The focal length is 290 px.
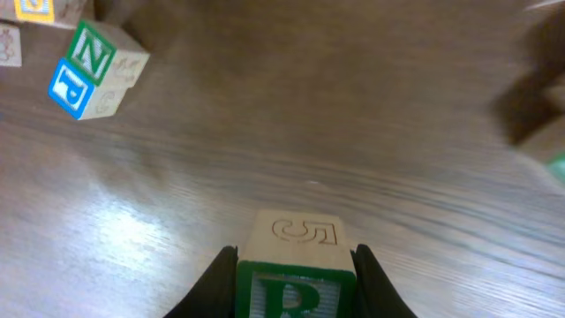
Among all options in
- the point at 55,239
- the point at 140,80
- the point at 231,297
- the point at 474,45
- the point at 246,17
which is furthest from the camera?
the point at 55,239

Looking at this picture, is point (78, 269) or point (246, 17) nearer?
point (246, 17)

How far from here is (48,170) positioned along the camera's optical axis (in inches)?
10.02

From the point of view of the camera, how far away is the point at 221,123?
20.3 centimetres

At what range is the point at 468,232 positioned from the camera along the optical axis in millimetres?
181

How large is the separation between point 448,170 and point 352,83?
79 mm

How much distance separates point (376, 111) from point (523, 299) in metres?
0.155

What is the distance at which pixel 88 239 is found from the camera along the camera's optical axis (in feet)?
0.870

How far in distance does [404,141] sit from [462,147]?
0.032 meters

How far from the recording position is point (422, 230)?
18.8 centimetres

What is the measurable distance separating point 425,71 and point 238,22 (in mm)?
117

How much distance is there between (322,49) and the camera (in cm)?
17.4

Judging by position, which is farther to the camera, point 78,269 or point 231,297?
point 78,269

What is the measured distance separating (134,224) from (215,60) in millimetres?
158

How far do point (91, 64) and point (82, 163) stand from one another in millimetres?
100

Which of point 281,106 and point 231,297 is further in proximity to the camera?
point 281,106

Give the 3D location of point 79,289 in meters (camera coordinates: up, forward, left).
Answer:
(-0.133, 0.287, 0.202)

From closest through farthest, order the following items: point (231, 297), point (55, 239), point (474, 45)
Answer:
point (231, 297) < point (474, 45) < point (55, 239)

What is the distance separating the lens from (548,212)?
0.548ft

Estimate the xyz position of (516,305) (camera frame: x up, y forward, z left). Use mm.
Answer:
(-96, 185, -155)

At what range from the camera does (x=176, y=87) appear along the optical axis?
0.204m

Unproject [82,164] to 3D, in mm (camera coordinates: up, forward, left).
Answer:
(-6, 243, 169)

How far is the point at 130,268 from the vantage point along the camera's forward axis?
262mm
